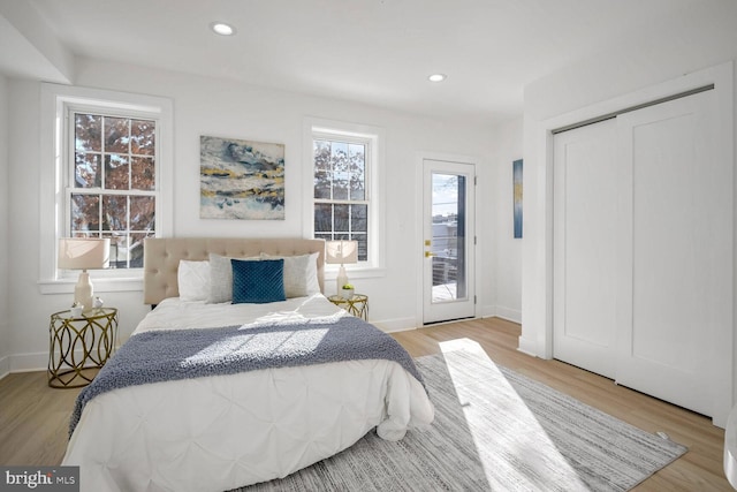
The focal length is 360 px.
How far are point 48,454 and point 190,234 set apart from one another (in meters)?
1.97

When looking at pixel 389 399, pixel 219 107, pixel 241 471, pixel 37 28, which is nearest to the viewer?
pixel 241 471

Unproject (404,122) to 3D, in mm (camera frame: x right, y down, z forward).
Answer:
(447, -1518, 4465)

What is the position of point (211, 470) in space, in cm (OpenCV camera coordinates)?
(-70, 100, 162)

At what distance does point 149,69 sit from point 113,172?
1000 millimetres

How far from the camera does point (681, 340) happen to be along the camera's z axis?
2510mm

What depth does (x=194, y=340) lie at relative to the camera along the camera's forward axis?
197cm

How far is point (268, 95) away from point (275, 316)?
2.43 meters

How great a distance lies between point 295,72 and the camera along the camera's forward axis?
3383mm

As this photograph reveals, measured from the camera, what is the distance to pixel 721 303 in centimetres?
226

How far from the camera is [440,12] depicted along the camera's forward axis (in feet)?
8.17

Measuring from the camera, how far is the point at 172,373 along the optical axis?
1.62 metres

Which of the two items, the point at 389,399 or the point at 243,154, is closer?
the point at 389,399

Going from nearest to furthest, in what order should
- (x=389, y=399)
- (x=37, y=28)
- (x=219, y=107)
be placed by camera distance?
(x=389, y=399), (x=37, y=28), (x=219, y=107)

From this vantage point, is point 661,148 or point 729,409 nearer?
point 729,409

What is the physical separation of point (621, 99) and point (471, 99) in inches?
62.8

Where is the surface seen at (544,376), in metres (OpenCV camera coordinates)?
(1.48, 1.09, 3.05)

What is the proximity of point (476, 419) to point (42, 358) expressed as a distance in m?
3.57

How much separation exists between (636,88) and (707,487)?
2566 millimetres

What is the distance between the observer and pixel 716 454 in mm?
1963

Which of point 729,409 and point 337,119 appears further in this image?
point 337,119

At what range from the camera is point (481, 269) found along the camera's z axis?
5047 mm

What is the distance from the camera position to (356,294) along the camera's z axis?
161 inches
